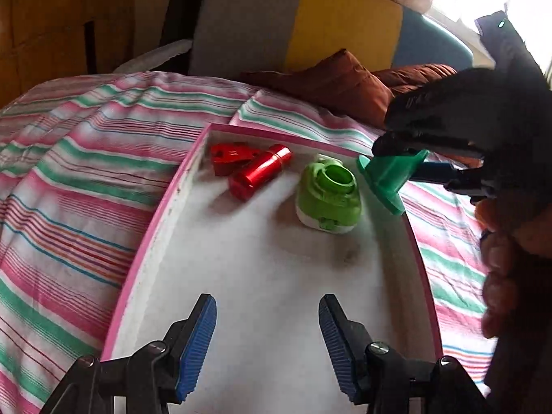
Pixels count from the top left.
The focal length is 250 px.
is the red cylinder at pixel x=269, y=163 thinner than 0.009 m across No
How far from the camera would you say the white tray at pixel x=267, y=408 is? Give it in m. Reply in plain English. Approximately 0.114 m.
How far away does the red cylinder at pixel x=269, y=163 sit from the point where this was shot? Give it in m. Reply in plain English. Around 0.210 m.
